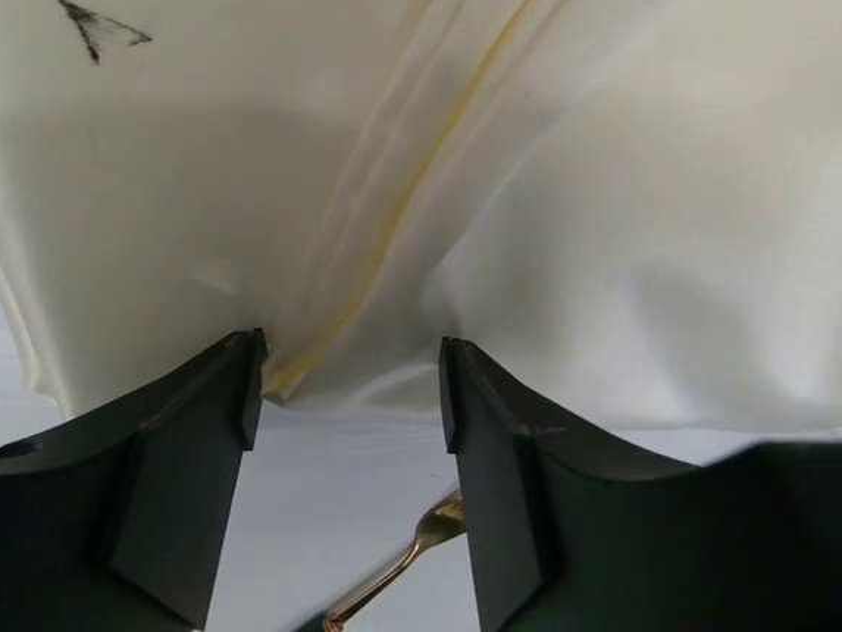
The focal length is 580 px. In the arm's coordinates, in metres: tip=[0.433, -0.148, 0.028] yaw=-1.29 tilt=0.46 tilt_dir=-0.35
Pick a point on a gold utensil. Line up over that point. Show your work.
Gold utensil: at (441, 522)
Where the gripper would land: (343, 336)
Offset right in the picture ≈ 0.037 m
Offset up in the picture ≈ -0.095 m
Picture right, in the arm's axes = (cos(yaw), sin(yaw)) = (cos(-1.29), sin(-1.29)) = (0.277, -0.961)
Picture up, in the arm's axes = (-sin(yaw), cos(yaw)) = (0.961, 0.277)
Move = offset right · picture right + offset up · picture up = 0.037 · (0.277, -0.961) + (-0.095) · (0.961, 0.277) = (-0.081, -0.062) m
Goal = tip + move = (0.433, -0.148) + (-0.081, -0.062) = (0.352, -0.210) m
Length of the move = √((-0.081)² + (-0.062)²) = 0.102 m
Lined up to begin with (within 0.02 m)? 0.102 ≥ 0.02, so no
